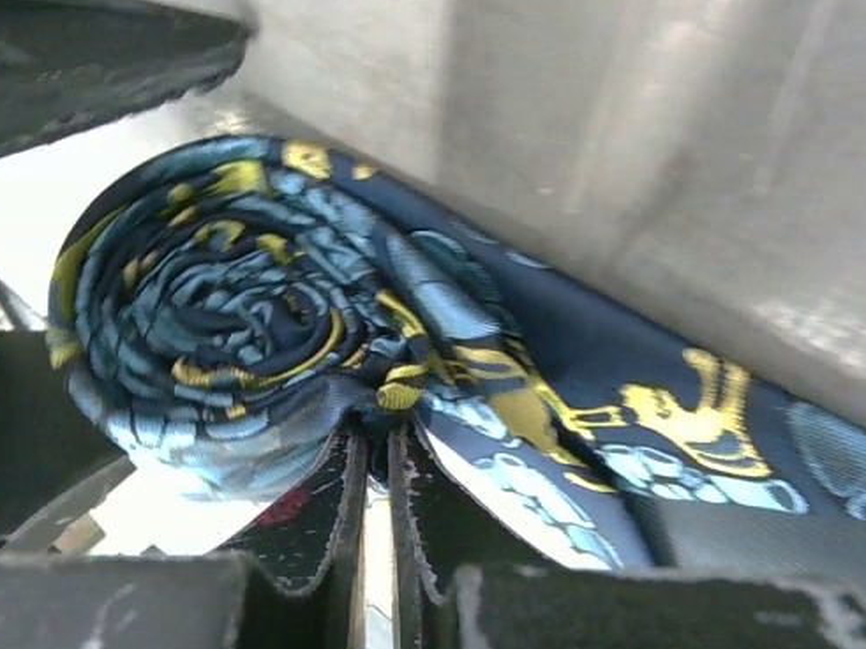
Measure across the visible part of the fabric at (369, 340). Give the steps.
True span ~ 14.0 cm
Opposite edges: (54, 282), (861, 431)
Span in pixels = sqrt((861 - 54)**2 + (431 - 282)**2) = 821 px
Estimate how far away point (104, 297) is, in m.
0.139
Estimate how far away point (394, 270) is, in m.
0.123
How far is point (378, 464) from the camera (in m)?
0.110
